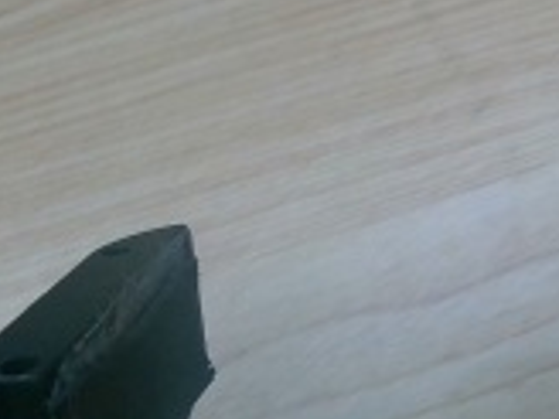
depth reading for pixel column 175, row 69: 16.6 cm
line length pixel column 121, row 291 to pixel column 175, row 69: 8.7 cm
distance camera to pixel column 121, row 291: 8.8 cm
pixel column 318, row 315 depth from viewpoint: 12.8 cm
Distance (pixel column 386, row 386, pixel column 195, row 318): 3.5 cm
